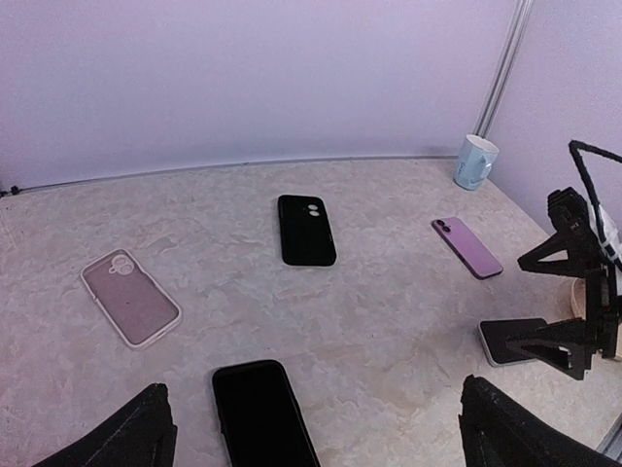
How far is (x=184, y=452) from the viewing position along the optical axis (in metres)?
0.256

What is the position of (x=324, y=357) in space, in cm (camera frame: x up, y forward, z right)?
(-13.7, 36.5, 1.3)

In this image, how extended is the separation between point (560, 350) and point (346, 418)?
213 mm

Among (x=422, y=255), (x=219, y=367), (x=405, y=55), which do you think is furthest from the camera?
(x=405, y=55)

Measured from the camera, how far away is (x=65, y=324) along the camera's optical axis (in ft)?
1.061

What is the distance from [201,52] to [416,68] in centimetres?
45.7

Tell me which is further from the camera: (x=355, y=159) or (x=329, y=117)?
(x=355, y=159)

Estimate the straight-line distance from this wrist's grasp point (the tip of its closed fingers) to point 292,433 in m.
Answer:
0.233

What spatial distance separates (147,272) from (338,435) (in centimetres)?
29.5

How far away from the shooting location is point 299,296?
0.429 meters

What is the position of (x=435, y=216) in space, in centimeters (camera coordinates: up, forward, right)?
(3.4, 62.5, 23.5)

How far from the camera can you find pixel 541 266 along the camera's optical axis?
11.11 inches

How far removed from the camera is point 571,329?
20.0cm

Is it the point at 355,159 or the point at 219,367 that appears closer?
the point at 219,367

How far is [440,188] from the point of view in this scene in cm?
71.9

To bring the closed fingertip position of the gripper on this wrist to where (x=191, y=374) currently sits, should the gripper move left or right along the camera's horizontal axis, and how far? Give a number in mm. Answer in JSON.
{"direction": "left", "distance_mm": 126}

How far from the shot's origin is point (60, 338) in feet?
1.014

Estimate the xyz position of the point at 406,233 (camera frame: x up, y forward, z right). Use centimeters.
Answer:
(0.0, 56.8, 16.0)

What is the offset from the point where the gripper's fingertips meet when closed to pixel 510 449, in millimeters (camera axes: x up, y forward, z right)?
(-3, -31, 48)

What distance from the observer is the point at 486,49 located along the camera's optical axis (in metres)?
0.704

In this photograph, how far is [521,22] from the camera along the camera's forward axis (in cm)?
65.7

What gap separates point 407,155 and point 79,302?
0.776 m

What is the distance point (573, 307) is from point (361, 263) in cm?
39.4

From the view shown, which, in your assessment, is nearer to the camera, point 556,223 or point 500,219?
point 556,223

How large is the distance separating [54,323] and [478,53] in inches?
38.90

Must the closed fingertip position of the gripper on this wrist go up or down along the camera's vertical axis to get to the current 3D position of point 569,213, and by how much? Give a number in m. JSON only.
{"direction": "up", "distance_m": 0.065}

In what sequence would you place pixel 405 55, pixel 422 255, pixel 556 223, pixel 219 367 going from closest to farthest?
pixel 556 223, pixel 219 367, pixel 422 255, pixel 405 55
